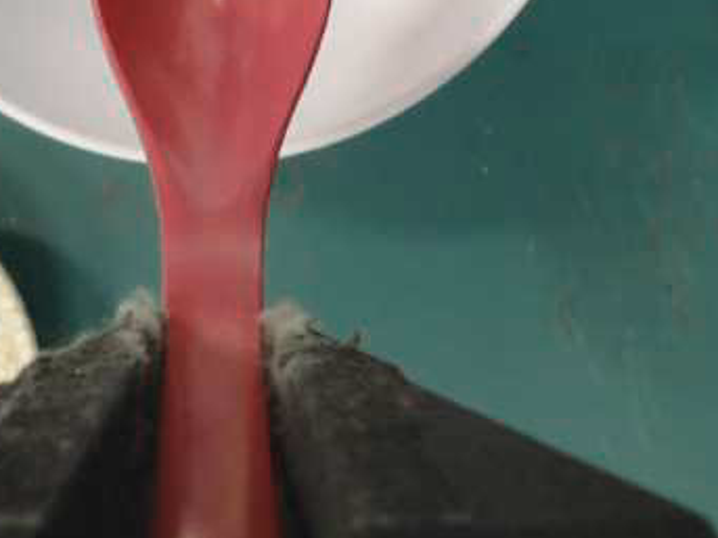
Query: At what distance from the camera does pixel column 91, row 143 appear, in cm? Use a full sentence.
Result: In camera coordinates, pixel column 91, row 143 has a depth of 26.0 cm.
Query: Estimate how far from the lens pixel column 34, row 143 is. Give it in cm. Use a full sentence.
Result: The distance between the lens and pixel column 34, row 143 is 32.8 cm.
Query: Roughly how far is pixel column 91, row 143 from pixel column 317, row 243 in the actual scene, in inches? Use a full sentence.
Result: The distance of pixel column 91, row 143 from pixel column 317, row 243 is about 3.2 in.
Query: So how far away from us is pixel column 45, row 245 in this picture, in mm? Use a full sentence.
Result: Pixel column 45, row 245 is at a depth of 328 mm.
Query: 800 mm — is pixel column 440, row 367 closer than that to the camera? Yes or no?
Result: yes
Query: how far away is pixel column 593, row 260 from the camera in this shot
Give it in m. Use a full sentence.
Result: In this image, the depth of pixel column 593, row 260 is roughly 0.329 m.
